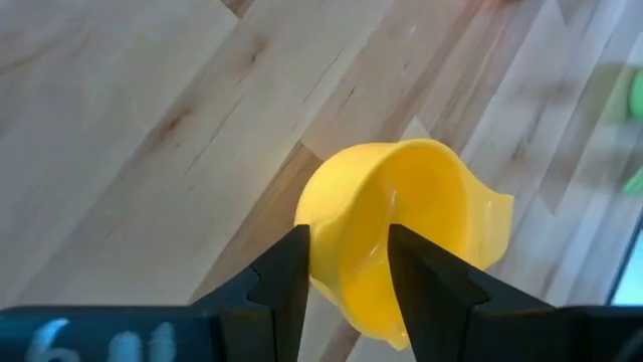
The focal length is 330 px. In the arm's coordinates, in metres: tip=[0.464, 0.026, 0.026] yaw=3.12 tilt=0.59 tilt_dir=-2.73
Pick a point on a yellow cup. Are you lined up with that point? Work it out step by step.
Yellow cup: at (385, 184)
Spot straight below the gripper: (305, 221)
Gap right in the picture ~ 0.029 m
Gap up in the picture ~ 0.016 m
Picture right, in the arm's axes = (cos(yaw), sin(yaw)) = (cos(3.12), sin(3.12)) = (-1.000, 0.022)
Picture up, in the arm's axes = (-sin(yaw), cos(yaw)) = (-0.022, -1.000)
Move = gap right * picture right + gap up * picture up = 0.029 * (-1.000, 0.022) + 0.016 * (-0.022, -1.000) = (-0.029, -0.015) m
Target = tip + move = (0.464, 0.026) + (-0.029, -0.015) = (0.435, 0.011) m
Distance to move = sqrt((-0.029)**2 + (-0.015)**2) = 0.033 m
Lined up (within 0.02 m)? 0.033 >= 0.02, so no
